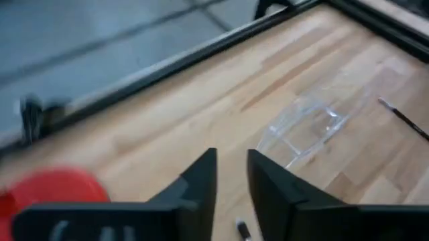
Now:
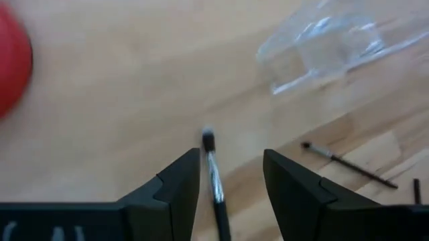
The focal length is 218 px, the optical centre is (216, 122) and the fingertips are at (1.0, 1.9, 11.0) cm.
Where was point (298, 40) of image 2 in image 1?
[280, 132]
